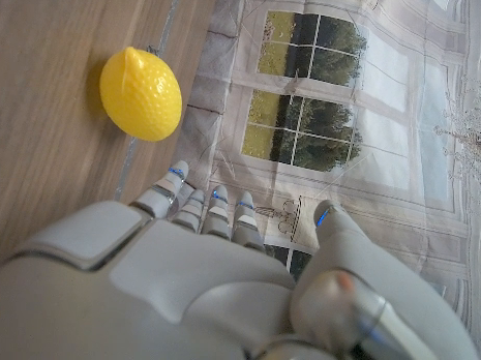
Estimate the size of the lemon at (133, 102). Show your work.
True size ~ 5.6 cm
Endpoints: (113, 123), (169, 67)
Apparent size = sqrt((169 - 113)**2 + (123 - 67)**2) = 79 px
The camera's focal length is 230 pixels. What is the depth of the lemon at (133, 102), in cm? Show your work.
Distance from the camera = focal length * true size / apparent size = 230 * 5.6 / 79 = 16.3 cm
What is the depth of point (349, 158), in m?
0.534
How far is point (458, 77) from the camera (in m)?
0.638
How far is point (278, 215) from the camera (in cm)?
54.6
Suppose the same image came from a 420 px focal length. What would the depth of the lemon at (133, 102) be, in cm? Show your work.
Distance from the camera = focal length * true size / apparent size = 420 * 5.6 / 79 = 29.8 cm
